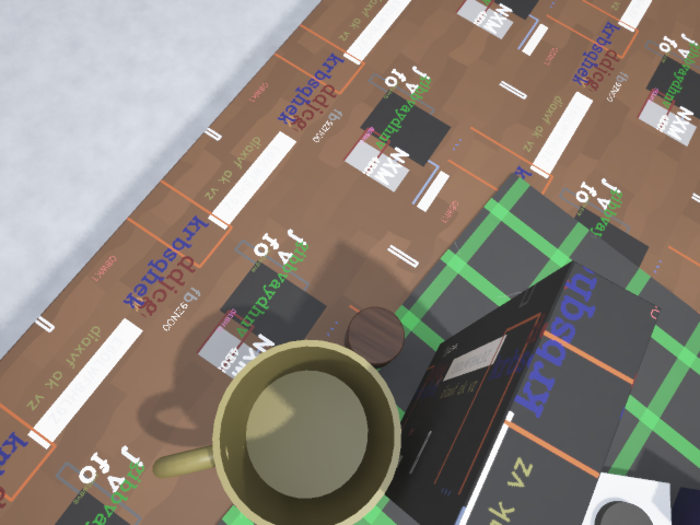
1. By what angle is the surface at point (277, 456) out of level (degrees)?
0
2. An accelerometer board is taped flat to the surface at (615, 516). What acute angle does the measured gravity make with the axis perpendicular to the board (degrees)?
0
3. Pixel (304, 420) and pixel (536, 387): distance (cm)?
19.5
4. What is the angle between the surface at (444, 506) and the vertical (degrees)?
0
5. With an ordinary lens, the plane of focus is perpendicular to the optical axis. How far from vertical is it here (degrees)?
72
